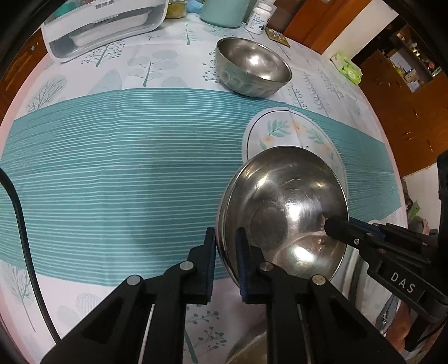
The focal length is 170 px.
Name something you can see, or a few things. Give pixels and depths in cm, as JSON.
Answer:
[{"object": "deeper steel bowl", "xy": [252, 65], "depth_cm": 20.7}]

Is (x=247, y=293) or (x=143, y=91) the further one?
(x=143, y=91)

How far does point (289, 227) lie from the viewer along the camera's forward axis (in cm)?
15.0

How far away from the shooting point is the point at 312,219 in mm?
145

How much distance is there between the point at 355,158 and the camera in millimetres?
278

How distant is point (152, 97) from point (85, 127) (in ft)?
0.30

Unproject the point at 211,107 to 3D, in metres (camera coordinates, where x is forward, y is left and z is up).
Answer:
(0.200, 0.014, 0.104)

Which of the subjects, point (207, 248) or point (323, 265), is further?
point (323, 265)

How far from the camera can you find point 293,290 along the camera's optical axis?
0.06 m

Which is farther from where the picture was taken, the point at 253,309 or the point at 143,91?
the point at 143,91

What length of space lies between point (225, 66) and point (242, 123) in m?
0.08

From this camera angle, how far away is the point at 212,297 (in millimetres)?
145

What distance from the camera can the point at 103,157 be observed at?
0.482 feet

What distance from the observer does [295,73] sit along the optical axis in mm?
296

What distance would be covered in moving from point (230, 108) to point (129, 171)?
5.76 inches

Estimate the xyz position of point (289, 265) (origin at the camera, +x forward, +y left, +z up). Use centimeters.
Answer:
(13.4, -5.9, -6.7)

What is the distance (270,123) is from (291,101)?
8.6 centimetres

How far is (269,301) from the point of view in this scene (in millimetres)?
61
